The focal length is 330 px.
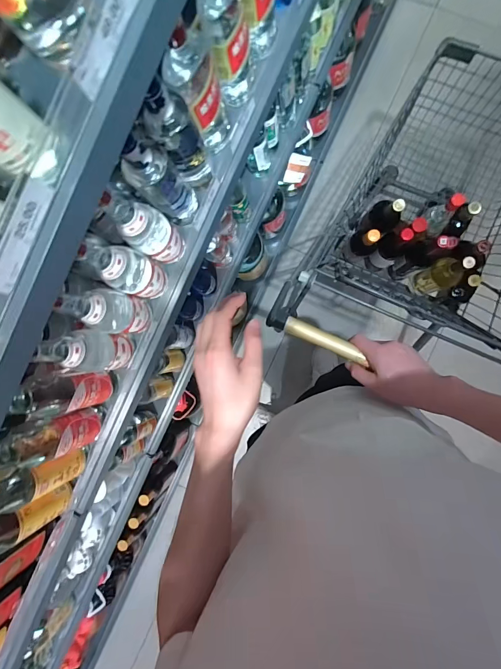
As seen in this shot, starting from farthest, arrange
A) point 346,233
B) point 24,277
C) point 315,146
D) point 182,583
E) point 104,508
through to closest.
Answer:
point 315,146
point 346,233
point 104,508
point 182,583
point 24,277

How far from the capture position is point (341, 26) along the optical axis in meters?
0.942

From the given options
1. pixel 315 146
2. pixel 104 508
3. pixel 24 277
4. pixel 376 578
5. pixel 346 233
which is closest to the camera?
pixel 376 578

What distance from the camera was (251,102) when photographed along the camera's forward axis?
61.5 centimetres

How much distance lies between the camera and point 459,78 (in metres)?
0.823

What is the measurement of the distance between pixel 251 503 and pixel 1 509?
1.250 ft

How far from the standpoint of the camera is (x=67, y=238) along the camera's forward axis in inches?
12.85

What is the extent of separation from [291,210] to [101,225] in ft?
2.873

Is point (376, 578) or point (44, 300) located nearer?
point (376, 578)

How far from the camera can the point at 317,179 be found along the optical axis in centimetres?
137.1

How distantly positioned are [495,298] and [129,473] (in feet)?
3.565

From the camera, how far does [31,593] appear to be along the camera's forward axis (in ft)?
2.111

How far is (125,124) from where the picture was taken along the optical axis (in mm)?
343

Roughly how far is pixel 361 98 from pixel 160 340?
1.343 metres

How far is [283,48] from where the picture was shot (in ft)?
2.047

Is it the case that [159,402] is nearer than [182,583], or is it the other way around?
[182,583]

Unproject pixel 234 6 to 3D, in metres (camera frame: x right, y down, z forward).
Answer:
(-0.023, -0.475, 0.483)

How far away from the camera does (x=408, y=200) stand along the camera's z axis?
3.575ft

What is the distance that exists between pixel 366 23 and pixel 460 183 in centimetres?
70.3

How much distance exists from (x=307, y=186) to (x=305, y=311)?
0.495m

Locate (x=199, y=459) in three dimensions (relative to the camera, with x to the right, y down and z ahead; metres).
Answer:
(-0.060, 0.147, 0.392)

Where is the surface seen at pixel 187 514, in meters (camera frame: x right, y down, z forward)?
(-0.072, 0.205, 0.379)

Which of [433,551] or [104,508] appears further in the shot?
[104,508]
